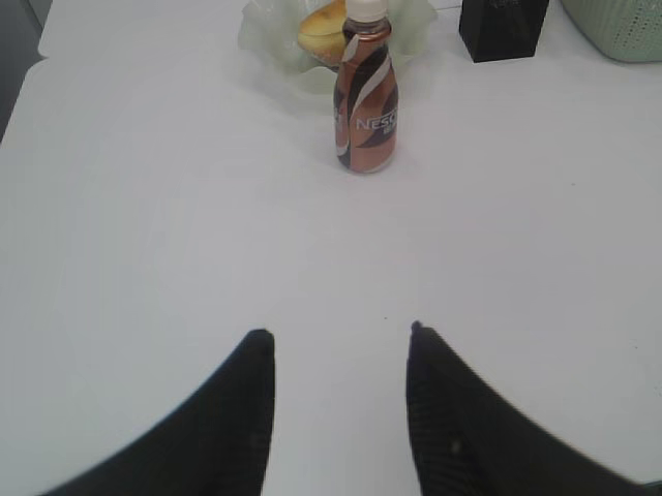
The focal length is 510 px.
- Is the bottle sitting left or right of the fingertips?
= right
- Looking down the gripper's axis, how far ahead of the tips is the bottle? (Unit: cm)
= 33.5
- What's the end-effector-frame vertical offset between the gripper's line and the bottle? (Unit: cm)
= up by 3.3
